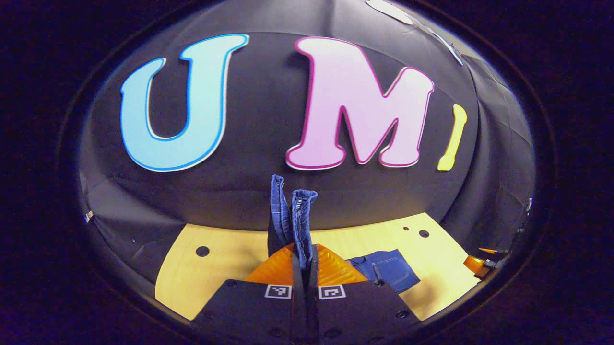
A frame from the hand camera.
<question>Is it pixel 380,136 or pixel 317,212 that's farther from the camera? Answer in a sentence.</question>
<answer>My answer is pixel 317,212.</answer>
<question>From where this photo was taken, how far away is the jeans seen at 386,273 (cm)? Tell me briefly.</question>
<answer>Around 32.2 centimeters.</answer>
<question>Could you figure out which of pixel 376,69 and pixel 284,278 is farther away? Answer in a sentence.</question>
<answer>Pixel 376,69 is further.</answer>
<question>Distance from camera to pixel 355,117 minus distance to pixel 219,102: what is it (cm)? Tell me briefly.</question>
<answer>By about 5.6 centimeters.</answer>
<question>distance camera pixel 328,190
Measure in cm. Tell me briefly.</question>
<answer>Depth: 34.7 centimeters.</answer>
